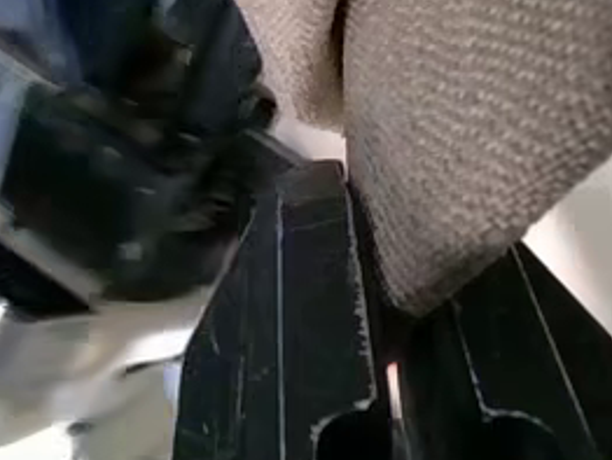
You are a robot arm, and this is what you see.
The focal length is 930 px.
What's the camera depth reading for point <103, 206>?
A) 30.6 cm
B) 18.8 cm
B) 18.8 cm
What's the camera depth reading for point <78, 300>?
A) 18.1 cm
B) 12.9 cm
A) 18.1 cm
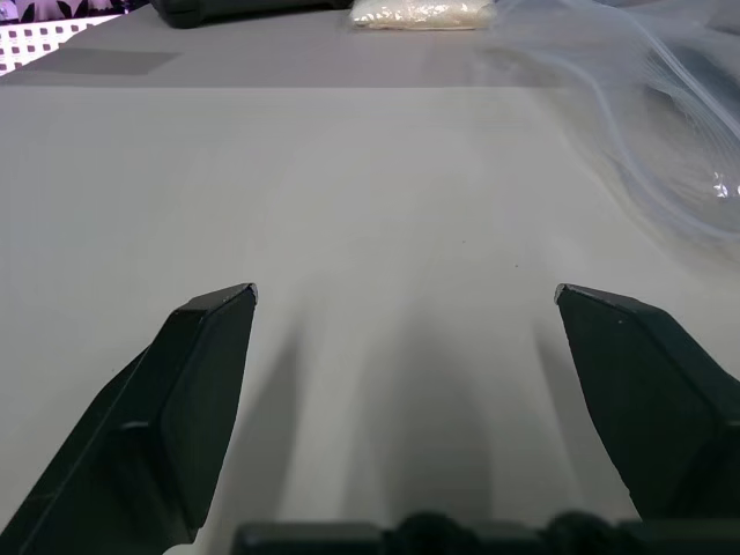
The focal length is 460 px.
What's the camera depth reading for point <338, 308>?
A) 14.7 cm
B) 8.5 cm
A) 14.7 cm
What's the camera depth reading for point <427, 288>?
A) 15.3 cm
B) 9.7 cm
A) 15.3 cm
